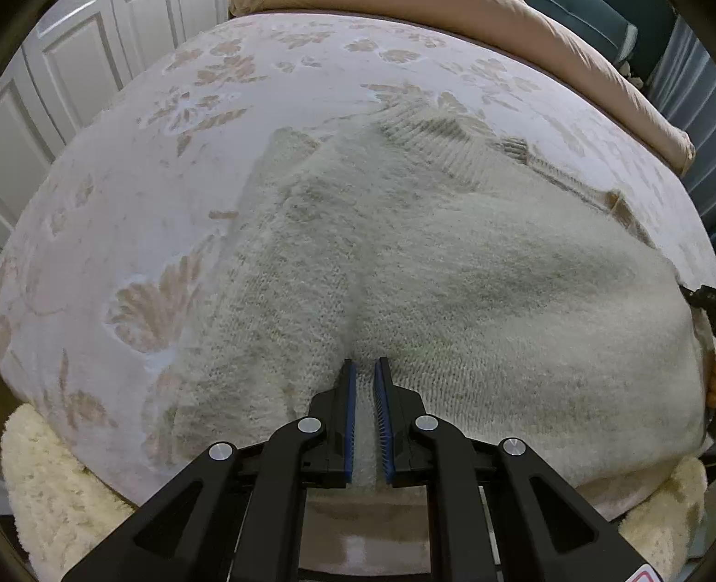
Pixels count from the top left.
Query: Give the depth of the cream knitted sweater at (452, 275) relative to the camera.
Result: 5.2 in.
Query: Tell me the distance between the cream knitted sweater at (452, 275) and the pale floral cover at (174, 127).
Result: 10.6 in.
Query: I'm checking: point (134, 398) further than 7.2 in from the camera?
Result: No.
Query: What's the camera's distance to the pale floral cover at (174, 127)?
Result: 7.6 in.
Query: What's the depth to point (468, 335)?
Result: 4.9 in.
